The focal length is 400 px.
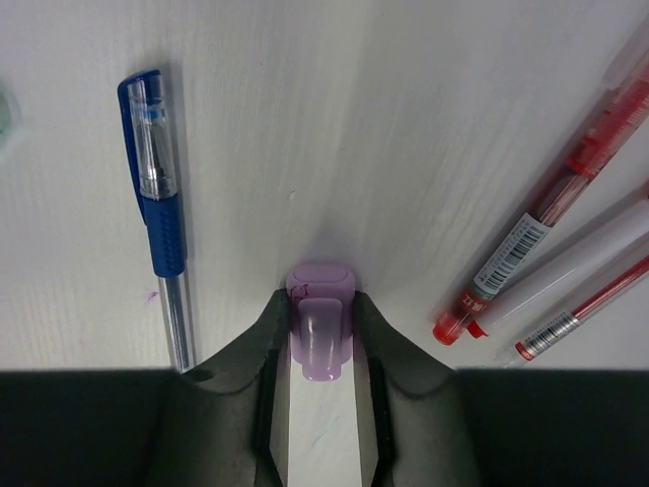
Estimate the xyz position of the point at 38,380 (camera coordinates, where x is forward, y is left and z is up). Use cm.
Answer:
(3.3, 2.5, -1.1)

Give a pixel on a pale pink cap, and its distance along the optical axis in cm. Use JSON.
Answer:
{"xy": [321, 279], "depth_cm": 13.5}

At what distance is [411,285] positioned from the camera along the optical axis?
0.147m

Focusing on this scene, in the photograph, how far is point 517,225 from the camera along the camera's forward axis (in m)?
0.128

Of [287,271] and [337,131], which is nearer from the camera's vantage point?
[337,131]

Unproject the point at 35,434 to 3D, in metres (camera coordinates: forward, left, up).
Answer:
(0.031, 0.023, -0.015)

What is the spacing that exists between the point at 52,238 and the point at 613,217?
0.190 meters

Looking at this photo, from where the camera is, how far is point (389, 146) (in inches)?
4.65

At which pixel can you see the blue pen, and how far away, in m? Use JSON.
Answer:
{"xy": [160, 223], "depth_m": 0.124}

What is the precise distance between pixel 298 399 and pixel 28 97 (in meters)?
0.152

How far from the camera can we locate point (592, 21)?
3.93 inches

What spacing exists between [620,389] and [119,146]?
0.423 feet

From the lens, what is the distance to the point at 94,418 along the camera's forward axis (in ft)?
0.103

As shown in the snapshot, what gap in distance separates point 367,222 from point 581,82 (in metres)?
0.072

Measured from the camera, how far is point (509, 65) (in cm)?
10.5

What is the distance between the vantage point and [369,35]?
10.2 centimetres

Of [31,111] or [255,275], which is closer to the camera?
[31,111]

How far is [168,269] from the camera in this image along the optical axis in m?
0.134

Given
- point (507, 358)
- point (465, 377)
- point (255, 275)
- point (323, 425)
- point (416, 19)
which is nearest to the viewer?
point (465, 377)
